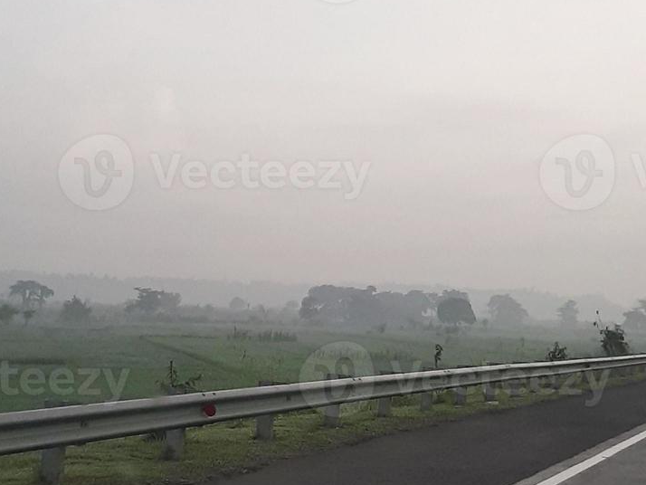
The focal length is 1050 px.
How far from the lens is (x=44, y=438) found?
29.3 feet

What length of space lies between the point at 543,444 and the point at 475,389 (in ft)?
29.4

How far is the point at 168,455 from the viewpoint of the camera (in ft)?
37.2

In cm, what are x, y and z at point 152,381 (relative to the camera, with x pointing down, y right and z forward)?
(501, -615, 3799)

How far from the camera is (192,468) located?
11.0m

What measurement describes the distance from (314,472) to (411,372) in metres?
5.92

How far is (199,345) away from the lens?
78385 millimetres

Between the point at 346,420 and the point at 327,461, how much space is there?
4.05 metres

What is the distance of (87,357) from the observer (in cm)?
6166

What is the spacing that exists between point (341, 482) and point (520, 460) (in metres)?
3.19

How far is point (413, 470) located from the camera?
459 inches

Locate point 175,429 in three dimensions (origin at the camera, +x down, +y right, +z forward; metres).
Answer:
(1.98, -1.56, 11.21)

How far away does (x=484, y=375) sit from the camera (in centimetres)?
1978

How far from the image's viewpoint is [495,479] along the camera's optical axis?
1128 cm

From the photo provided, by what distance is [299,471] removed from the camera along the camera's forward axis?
11.3 m

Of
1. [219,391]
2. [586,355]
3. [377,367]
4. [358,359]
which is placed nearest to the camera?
[219,391]

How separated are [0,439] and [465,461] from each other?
20.0 ft

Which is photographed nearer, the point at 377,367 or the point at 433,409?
the point at 433,409

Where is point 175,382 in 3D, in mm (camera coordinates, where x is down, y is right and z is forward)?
(2225, -2340, 16763)

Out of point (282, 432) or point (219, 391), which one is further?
point (282, 432)

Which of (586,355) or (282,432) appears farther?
(586,355)

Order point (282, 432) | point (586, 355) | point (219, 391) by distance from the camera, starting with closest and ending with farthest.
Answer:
point (219, 391), point (282, 432), point (586, 355)

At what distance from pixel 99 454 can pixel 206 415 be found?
4.92 feet
